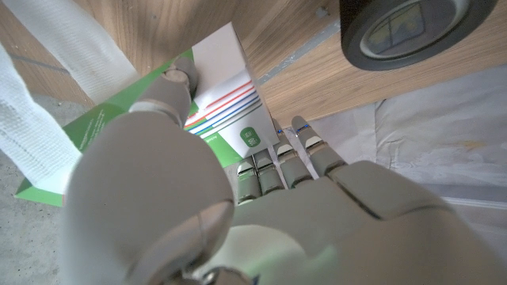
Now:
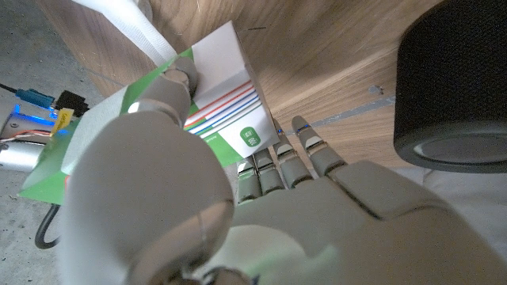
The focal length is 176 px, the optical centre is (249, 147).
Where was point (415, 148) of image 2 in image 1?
[361, 45]
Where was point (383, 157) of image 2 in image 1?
[340, 98]
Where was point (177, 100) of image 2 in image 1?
moved
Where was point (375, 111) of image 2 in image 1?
[326, 42]
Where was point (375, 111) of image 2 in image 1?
[325, 42]
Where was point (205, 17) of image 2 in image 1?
out of view
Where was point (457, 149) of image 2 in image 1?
[398, 33]
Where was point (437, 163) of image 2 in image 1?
[382, 61]
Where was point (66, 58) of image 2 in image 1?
out of view
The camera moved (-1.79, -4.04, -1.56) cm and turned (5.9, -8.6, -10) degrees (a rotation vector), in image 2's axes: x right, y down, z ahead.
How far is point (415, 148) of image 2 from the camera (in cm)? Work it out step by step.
Same point in image 1: (361, 45)
Lens distortion: small, but non-square pixels can throw off triangulation
Depth ≈ 13.5 cm
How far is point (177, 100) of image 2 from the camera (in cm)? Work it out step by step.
Same point in image 1: it moved, so can't triangulate
Depth ≈ 8.0 cm
